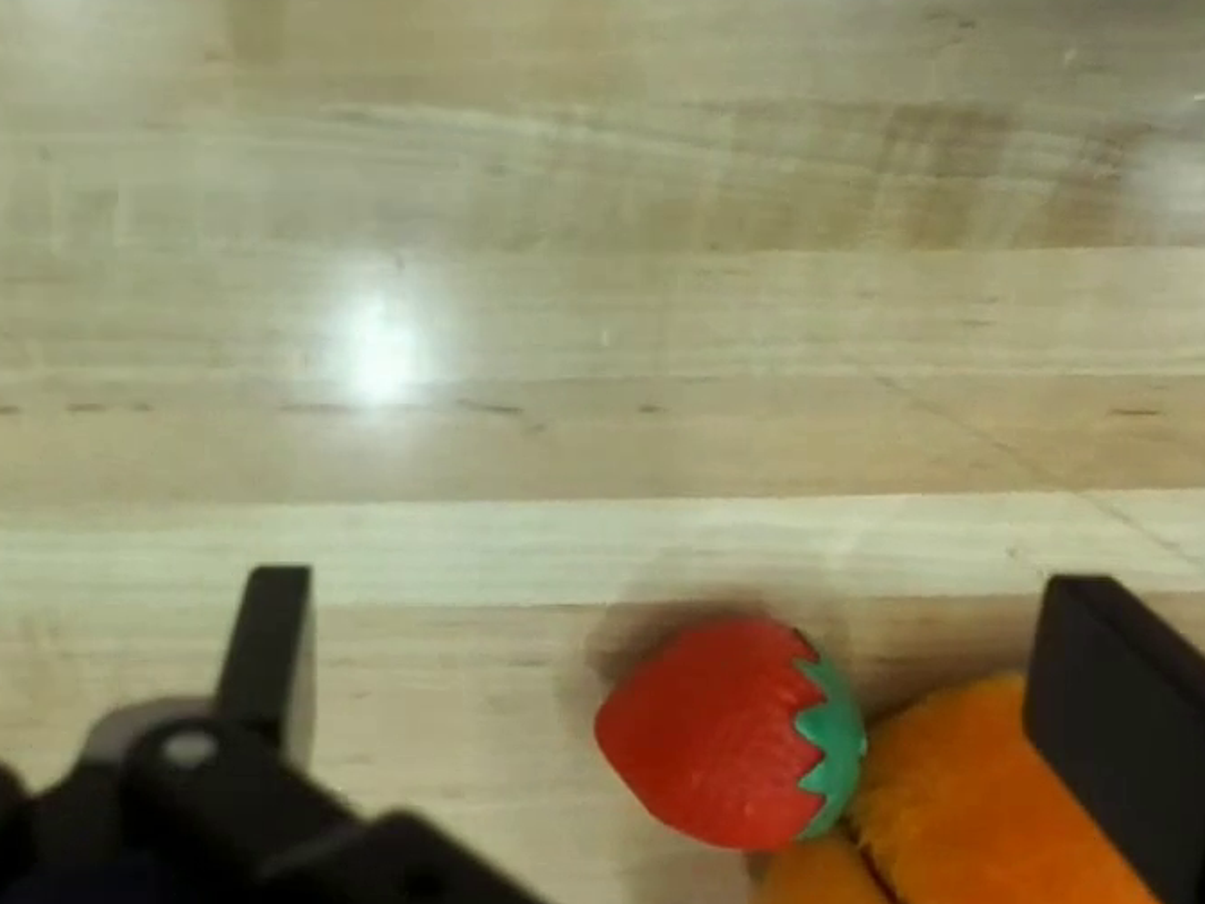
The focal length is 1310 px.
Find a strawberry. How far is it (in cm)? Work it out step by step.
Position in the image: (727, 736)
Endpoints: (651, 648), (829, 827)
Apparent size = √((829 − 651)² + (827 − 648)²) = 252 px
Physical size ≈ 4.7 cm
Distance from the camera = focal length × physical size / apparent size = 1310 × 4.7 / 252 = 24.4 cm
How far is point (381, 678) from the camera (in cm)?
28.0
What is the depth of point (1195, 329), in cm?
24.5
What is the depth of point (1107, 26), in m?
0.21
